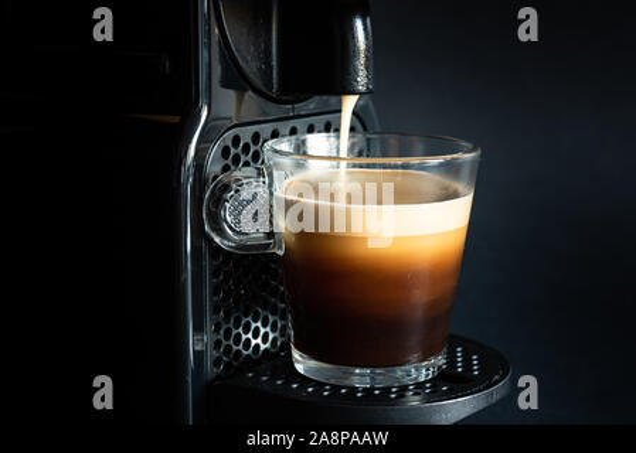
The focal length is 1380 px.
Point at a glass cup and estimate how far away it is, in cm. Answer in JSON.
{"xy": [357, 247], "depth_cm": 44.7}
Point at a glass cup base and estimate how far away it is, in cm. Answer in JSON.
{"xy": [368, 373], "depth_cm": 45.8}
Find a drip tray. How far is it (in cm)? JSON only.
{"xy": [364, 404], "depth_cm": 44.1}
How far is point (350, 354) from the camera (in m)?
0.458
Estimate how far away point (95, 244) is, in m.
0.485
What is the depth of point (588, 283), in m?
0.578
